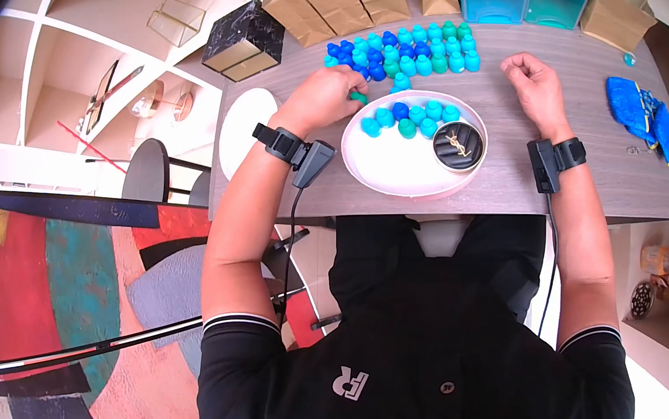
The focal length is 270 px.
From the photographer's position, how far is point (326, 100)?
33.7 cm

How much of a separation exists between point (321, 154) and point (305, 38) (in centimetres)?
31.8

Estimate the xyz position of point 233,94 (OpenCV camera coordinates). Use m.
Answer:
(-0.246, -0.280, 0.585)

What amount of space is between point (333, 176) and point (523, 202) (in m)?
0.303

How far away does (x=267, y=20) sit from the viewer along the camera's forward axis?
477 millimetres

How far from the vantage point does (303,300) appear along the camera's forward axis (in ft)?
3.629

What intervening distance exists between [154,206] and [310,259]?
0.706 metres

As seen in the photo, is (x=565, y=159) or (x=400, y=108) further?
(x=400, y=108)

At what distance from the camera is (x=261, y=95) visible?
1.623ft

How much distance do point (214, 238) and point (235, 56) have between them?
390 millimetres

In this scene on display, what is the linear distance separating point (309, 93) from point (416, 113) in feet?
0.500

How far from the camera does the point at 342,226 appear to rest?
622 mm

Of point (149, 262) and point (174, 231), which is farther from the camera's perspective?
point (174, 231)

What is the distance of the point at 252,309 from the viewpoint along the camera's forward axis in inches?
10.88

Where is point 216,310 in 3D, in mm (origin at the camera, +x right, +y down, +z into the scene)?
(-133, 110, 269)

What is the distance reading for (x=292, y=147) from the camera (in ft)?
1.105

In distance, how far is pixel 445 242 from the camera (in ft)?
1.890

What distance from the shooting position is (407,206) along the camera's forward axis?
0.393 meters

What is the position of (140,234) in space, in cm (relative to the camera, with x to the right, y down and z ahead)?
(-55.0, 5.5, 62.4)

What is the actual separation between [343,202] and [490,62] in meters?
0.350

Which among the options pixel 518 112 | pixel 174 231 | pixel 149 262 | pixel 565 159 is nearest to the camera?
pixel 565 159

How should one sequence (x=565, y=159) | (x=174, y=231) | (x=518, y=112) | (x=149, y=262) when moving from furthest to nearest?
1. (x=174, y=231)
2. (x=149, y=262)
3. (x=518, y=112)
4. (x=565, y=159)

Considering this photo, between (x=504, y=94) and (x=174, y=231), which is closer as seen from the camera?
(x=504, y=94)
